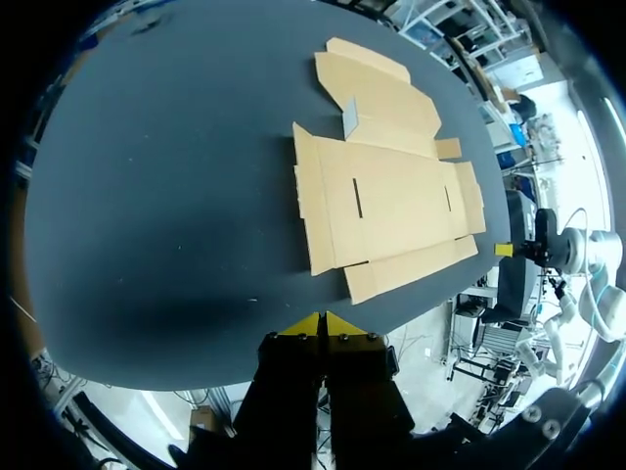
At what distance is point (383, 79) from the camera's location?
0.26 metres

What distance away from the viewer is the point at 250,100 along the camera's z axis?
172mm

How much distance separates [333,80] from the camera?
0.21 m

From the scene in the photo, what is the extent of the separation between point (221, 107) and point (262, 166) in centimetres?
8.5

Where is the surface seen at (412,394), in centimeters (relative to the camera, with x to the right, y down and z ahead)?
(79.4, 133.6, 131.8)

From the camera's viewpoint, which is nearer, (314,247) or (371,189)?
(314,247)

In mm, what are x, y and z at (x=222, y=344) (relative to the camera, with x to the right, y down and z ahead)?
(-90, 92, 153)

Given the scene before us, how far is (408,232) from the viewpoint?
0.25 m

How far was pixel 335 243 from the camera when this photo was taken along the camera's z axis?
0.20 metres

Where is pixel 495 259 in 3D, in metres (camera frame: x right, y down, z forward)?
(0.468, 0.047, 0.409)

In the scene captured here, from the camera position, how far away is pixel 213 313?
153 mm

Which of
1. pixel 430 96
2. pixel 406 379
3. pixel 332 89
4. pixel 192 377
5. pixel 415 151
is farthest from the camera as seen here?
pixel 406 379

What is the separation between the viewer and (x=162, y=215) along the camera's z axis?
13.8cm

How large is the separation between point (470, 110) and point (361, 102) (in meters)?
0.56

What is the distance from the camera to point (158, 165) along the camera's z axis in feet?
0.44

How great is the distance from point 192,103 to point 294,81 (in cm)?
12.4

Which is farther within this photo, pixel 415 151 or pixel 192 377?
pixel 415 151

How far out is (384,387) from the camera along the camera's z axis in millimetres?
57

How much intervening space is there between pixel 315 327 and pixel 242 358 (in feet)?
0.39

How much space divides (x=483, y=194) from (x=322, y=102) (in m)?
0.44

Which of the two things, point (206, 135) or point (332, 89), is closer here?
point (206, 135)

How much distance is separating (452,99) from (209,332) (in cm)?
70.6

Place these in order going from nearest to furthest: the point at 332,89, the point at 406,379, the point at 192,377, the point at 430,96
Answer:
1. the point at 192,377
2. the point at 332,89
3. the point at 430,96
4. the point at 406,379
